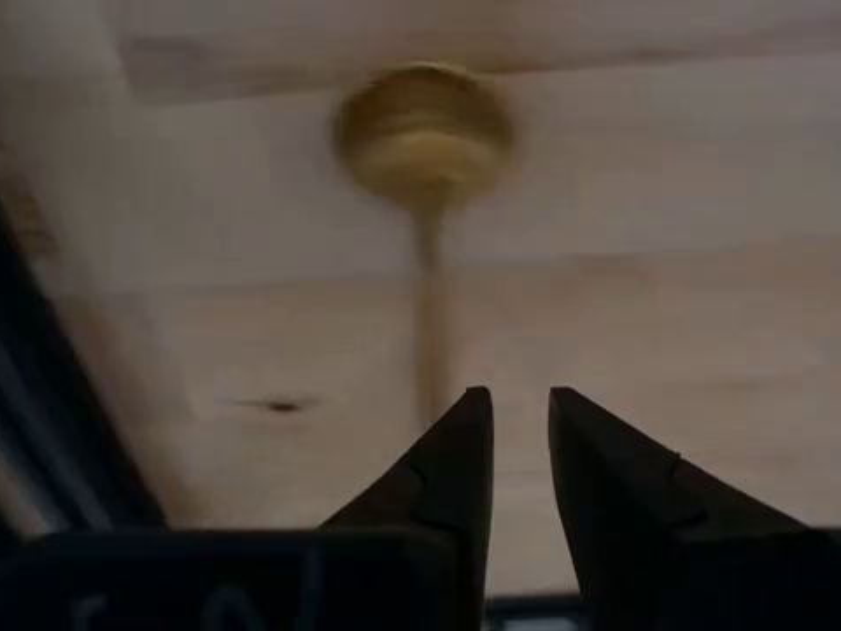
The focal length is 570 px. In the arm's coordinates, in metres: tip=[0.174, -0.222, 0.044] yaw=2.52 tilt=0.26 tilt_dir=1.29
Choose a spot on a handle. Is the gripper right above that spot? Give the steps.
Handle: pixel (430, 316)
Going straight down, the gripper lands at: (487, 266)
Offset right in the picture ≈ -0.017 m
Offset up in the picture ≈ -0.017 m
Picture right, in the arm's axes = (cos(yaw), sin(yaw)) = (cos(2.52), sin(2.52)) = (-0.813, 0.582)
Picture up, in the arm's axes = (-sin(yaw), cos(yaw)) = (-0.582, -0.813)
Move = offset right * picture right + offset up * picture up = -0.017 * (-0.813, 0.582) + (-0.017) * (-0.582, -0.813) = (0.024, 0.004) m
New position = tip + move = (0.174, -0.222) + (0.024, 0.004) = (0.198, -0.218) m
Length of the move = sqrt(0.024^2 + 0.004^2) = 0.024 m
Lined up (within 0.02 m)? 0.024 >= 0.02, so no
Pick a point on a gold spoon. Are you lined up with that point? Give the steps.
Gold spoon: pixel (426, 141)
Going straight down, the gripper lands at: (487, 266)
Offset right in the picture ≈ -0.015 m
Offset up in the picture ≈ 0.037 m
Picture right, in the arm's axes = (cos(yaw), sin(yaw)) = (cos(2.52), sin(2.52)) = (-0.813, 0.582)
Picture up, in the arm's axes = (-sin(yaw), cos(yaw)) = (-0.582, -0.813)
Move = offset right * picture right + offset up * picture up = -0.015 * (-0.813, 0.582) + 0.037 * (-0.582, -0.813) = (-0.009, -0.039) m
New position = tip + move = (0.174, -0.222) + (-0.009, -0.039) = (0.165, -0.261) m
Length of the move = sqrt((-0.009)^2 + (-0.039)^2) = 0.040 m
Lined up (within 0.02 m)? 0.040 >= 0.02, so no
